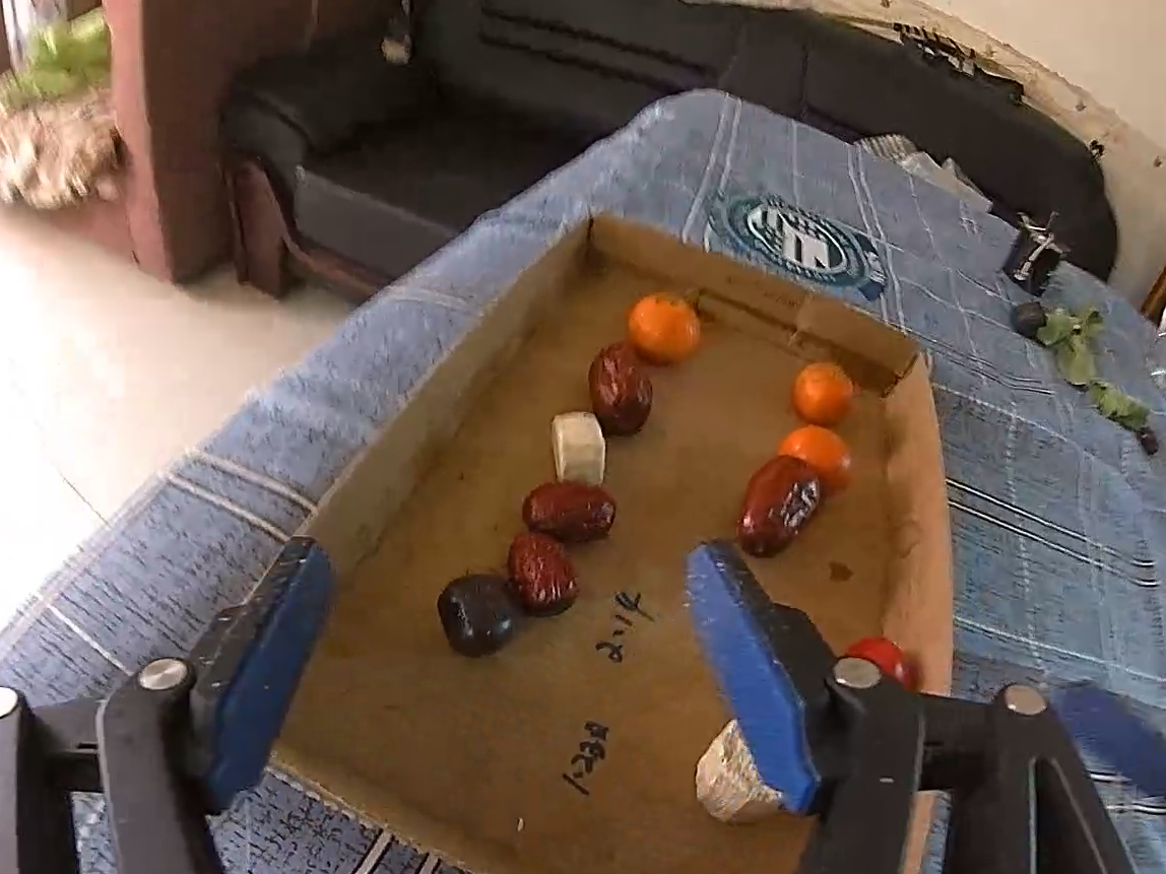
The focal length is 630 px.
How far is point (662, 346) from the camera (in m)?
0.286
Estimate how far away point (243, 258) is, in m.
1.468
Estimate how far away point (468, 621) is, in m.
0.174
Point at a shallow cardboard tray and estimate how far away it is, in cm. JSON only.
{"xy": [434, 735], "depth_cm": 16.2}
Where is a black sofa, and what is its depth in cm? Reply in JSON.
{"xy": [515, 106], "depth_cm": 141.3}
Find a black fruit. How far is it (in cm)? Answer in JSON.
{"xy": [479, 615], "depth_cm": 17.6}
